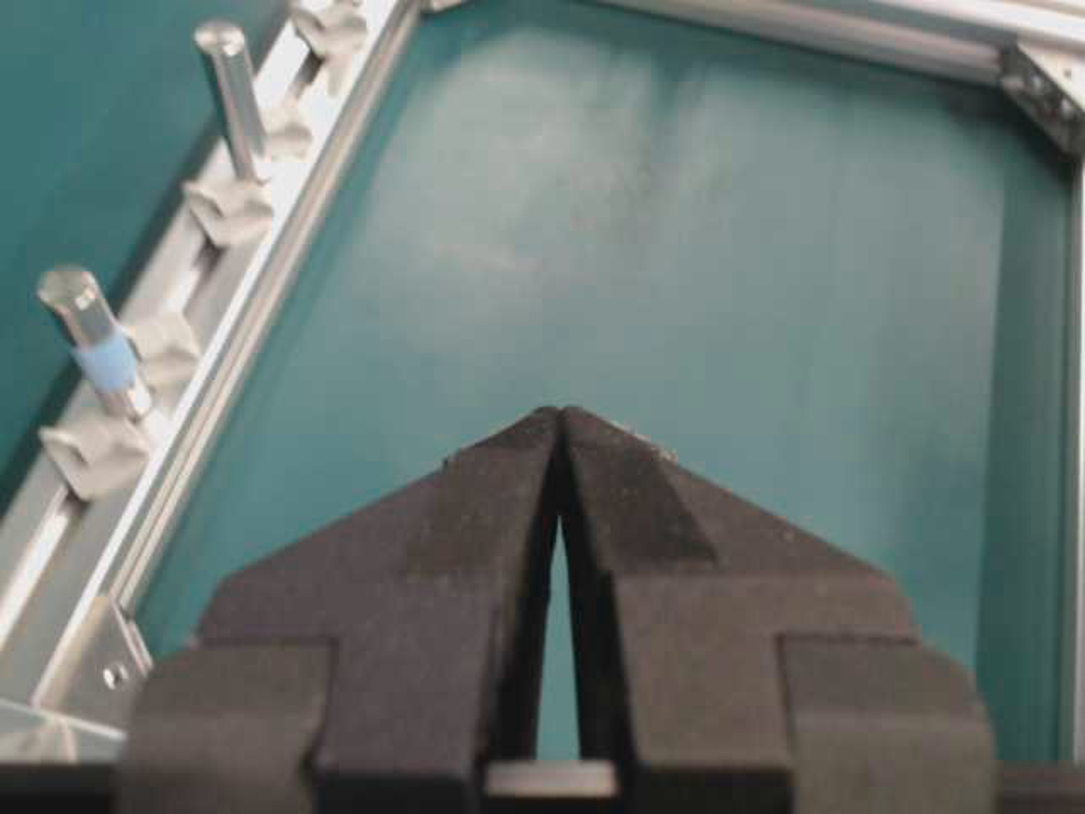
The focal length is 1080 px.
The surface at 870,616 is 21.3cm above the tabletop.
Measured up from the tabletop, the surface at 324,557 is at 20.3cm.
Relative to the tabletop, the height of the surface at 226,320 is 2.0cm.
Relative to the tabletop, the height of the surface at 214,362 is 1.8cm.
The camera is 27.4cm above the tabletop.
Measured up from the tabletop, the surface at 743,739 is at 21.7cm.
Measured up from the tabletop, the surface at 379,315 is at 0.0cm.
